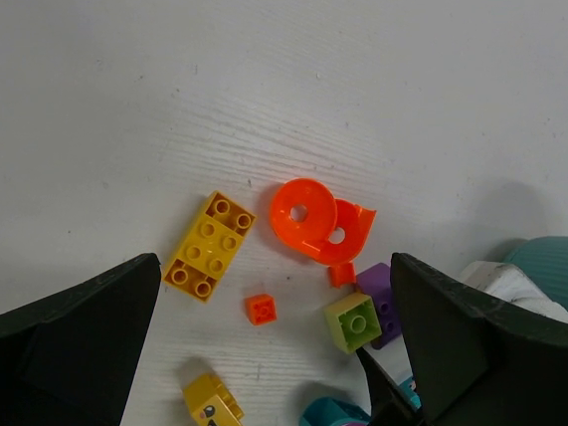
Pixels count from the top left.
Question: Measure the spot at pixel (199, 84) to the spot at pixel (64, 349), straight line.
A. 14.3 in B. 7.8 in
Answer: B. 7.8 in

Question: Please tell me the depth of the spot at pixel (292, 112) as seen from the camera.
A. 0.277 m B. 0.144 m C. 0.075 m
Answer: A. 0.277 m

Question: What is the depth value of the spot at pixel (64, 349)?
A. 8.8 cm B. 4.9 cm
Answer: A. 8.8 cm

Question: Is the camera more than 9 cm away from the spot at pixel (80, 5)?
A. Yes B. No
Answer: A. Yes

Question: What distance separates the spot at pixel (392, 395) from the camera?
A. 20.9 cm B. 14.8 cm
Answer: A. 20.9 cm

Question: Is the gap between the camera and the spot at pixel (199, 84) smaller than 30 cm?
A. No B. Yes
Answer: B. Yes

